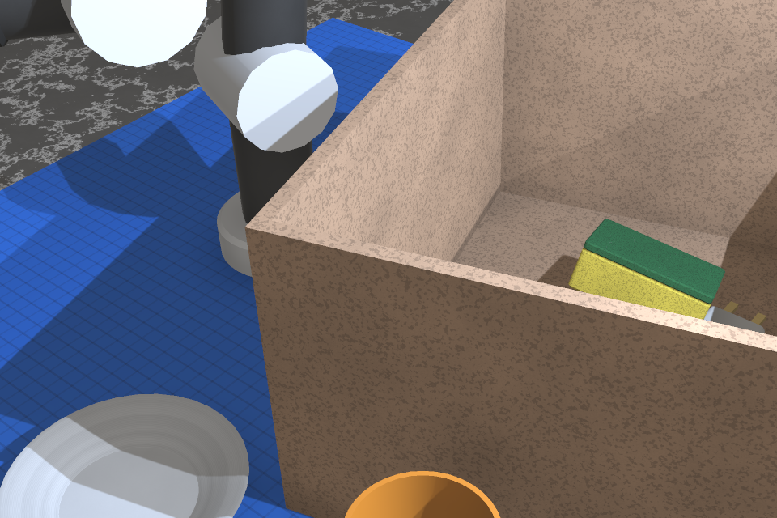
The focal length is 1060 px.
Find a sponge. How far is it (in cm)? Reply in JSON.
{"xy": [644, 272], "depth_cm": 74.0}
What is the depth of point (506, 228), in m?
0.910
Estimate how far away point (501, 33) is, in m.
0.855
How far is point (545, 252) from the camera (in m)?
0.880
